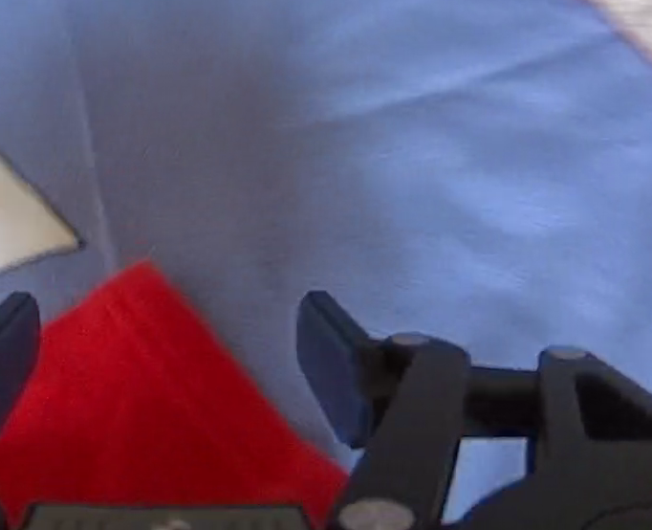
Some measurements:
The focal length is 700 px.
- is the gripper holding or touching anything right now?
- it doesn't look like it's gripping anything, though its open fingers are over the red fabric.
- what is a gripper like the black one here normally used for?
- it's used for grabbing and moving things.
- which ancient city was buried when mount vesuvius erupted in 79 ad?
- pompeii
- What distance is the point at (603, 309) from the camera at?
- Approximately 0.201 metres
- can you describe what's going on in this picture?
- a dark robot gripper is reaching over a shiny blue surface that looks like a smooth cover. a bright red piece of fabric lies at the lower left, between the fingers. a pale pointed shape with a dark edge pokes in from the left side.
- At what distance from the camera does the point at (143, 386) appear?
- Approximately 0.185 metres
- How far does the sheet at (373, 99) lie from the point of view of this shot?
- Approximately 0.247 metres
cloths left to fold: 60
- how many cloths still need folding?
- 60 cloths
